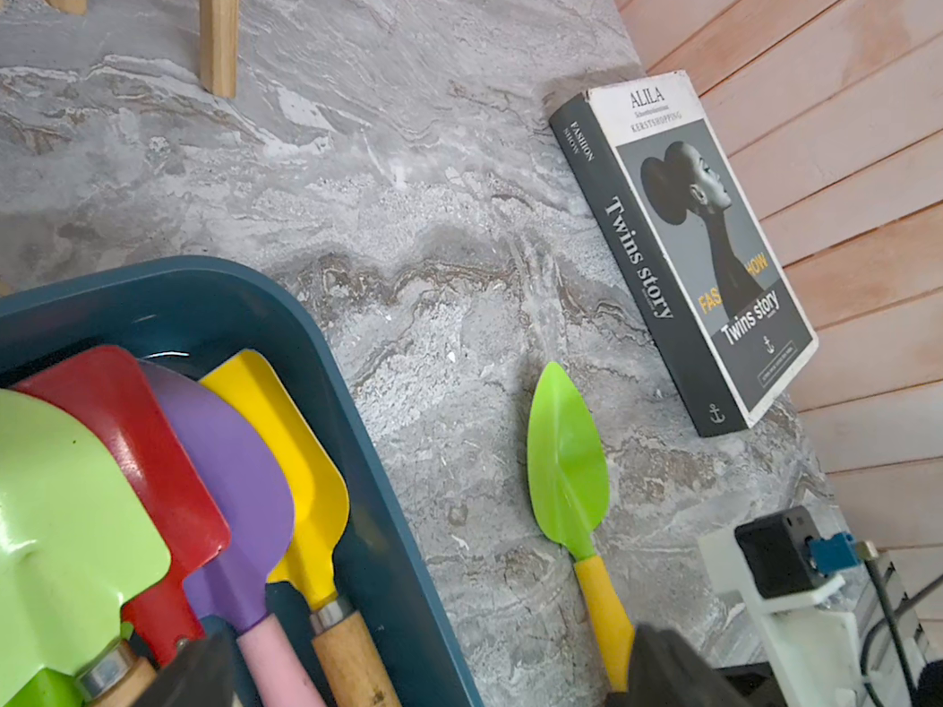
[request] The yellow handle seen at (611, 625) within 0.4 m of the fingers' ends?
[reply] yes
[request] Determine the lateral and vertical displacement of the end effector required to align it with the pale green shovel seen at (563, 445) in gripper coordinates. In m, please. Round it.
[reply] 0.08 to the right and 0.15 down
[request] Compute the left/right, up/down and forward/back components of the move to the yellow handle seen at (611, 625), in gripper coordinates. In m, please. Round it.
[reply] 0.10 to the right, 0.21 down and 0.17 forward
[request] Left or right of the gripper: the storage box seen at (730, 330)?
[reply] right
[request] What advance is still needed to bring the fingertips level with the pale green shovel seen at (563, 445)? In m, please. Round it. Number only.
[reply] 0.24
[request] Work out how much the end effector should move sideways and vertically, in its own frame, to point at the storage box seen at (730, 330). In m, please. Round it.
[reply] 0.23 to the right and 0.13 down
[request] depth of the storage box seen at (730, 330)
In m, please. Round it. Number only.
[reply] 0.47
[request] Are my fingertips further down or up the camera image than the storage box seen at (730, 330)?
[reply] down
